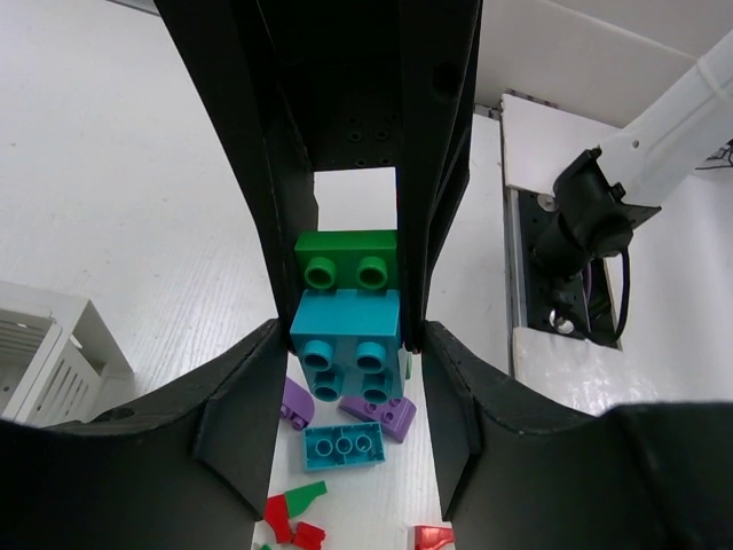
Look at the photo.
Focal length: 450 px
Question: If someone said the camera shows the purple brick at <299, 407> on the gripper's right, would you agree or disagree?
Answer: Disagree.

Question: If the camera moved only as far as the green brick at <335, 258> is away, would it still fall short of the purple brick at <299, 407>?
Answer: Yes.

